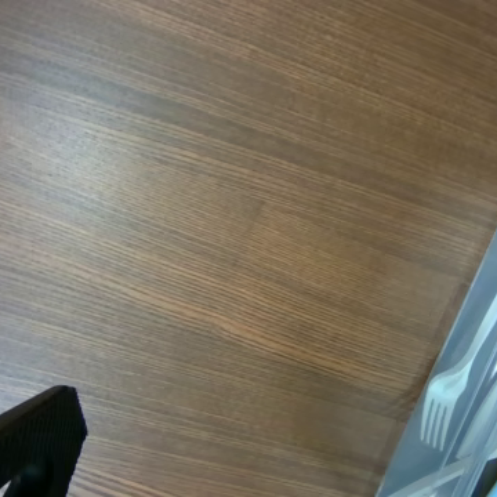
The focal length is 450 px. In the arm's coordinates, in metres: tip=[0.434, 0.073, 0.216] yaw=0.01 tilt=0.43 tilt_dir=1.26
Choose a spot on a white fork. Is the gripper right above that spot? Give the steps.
White fork: at (445, 387)
Where the gripper would land: (251, 281)
Gap right in the image ≈ 0.149 m
Gap up in the image ≈ -0.084 m
Image right, in the arm's axes = (cos(yaw), sin(yaw)) = (cos(0.01), sin(0.01)) = (1.000, 0.010)
Image up, in the arm's axes = (-sin(yaw), cos(yaw)) = (-0.010, 1.000)
Move = gap right × image right + gap up × image up = 0.149 × (1.000, 0.010) + (-0.084) × (-0.010, 1.000) = (0.150, -0.083) m
Target = tip + move = (0.434, 0.073) + (0.150, -0.083) = (0.584, -0.010) m
Distance to move = √(0.150² + (-0.083)²) = 0.171 m
Lined up (within 0.02 m)? 0.171 ≥ 0.02, so no
